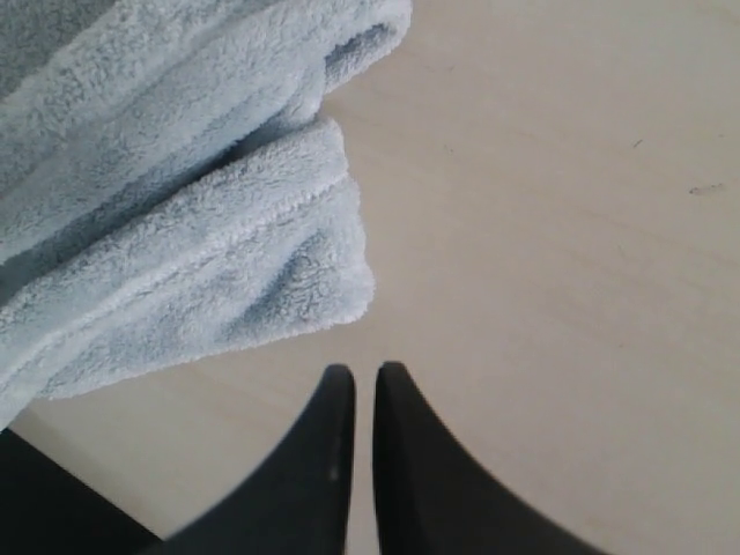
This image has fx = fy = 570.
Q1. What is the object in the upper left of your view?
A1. It is a light blue-grey towel or fluffy cloth.

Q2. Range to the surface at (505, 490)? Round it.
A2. 3 in.

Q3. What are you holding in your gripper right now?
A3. Nothing

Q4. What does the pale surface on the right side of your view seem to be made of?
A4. Light-coloured wood

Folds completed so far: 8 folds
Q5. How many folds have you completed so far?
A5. I have completed 8 folds so far.

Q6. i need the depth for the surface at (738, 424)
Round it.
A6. 8 in.

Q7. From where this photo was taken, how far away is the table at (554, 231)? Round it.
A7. 8 in.

